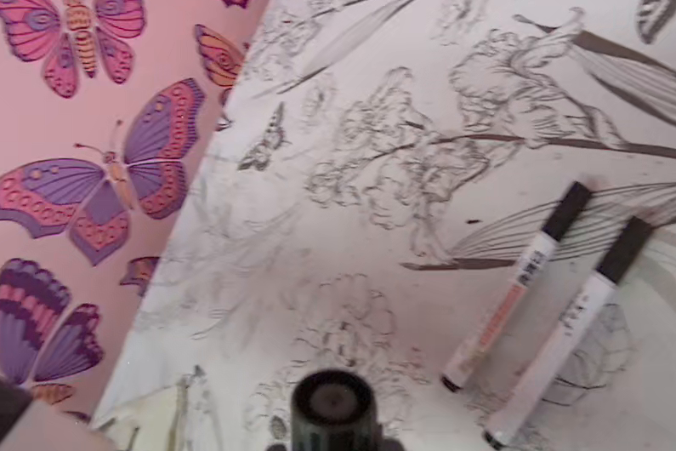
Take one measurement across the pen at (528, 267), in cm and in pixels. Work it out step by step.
True size ≈ 13.6 cm
Edge pixels: (447, 388), (583, 186)
Apparent size = √((583 − 447)² + (388 − 186)²) = 244 px
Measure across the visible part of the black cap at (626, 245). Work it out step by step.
True size ≈ 3.4 cm
Edge pixels: (605, 277), (645, 220)
Apparent size = √((645 − 605)² + (277 − 220)²) = 70 px
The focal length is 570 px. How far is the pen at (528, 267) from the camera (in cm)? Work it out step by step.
Distance = focal length × true size / apparent size = 570 × 13.6 / 244 = 31.8 cm
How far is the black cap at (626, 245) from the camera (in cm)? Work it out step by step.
Distance = focal length × true size / apparent size = 570 × 3.4 / 70 = 27.7 cm
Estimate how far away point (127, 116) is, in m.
0.754
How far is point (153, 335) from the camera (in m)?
0.654
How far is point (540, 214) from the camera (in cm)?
35.4
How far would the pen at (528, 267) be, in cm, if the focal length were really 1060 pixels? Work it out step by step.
Distance = focal length × true size / apparent size = 1060 × 13.6 / 244 = 59.1 cm
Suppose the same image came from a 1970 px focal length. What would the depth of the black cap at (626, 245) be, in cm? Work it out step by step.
Distance = focal length × true size / apparent size = 1970 × 3.4 / 70 = 95.7 cm
